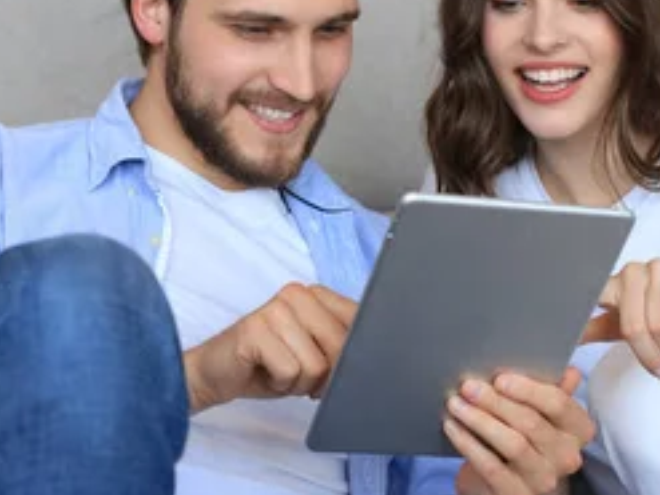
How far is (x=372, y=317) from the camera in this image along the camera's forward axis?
1157 millimetres

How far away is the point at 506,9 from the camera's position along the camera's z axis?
1684 millimetres

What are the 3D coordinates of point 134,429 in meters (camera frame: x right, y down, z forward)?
(-0.09, 0.09, 0.95)

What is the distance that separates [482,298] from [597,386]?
0.33 metres

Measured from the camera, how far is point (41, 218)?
150 cm

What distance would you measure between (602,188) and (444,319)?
1.79ft

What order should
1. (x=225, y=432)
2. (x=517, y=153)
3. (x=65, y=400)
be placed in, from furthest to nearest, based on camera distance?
(x=517, y=153) → (x=225, y=432) → (x=65, y=400)

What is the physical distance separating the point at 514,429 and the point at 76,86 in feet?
3.72

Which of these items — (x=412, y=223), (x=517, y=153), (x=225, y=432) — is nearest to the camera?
(x=412, y=223)

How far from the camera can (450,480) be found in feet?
5.08

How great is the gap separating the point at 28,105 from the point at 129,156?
75 centimetres

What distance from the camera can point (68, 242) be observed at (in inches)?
37.6

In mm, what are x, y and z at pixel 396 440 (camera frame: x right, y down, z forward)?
(44, 126, 1285)

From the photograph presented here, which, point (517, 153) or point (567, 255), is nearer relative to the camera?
point (567, 255)

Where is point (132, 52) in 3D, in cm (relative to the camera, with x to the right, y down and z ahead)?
(-23, -23, 228)

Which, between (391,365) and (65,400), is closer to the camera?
(65,400)

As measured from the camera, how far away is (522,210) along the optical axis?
43.9 inches

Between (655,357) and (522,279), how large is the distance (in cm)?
24

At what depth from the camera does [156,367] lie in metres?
0.96

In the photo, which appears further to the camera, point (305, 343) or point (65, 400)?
point (305, 343)

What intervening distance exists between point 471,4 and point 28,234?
461mm

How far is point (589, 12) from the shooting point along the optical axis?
1658 millimetres

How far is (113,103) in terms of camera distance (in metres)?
1.60
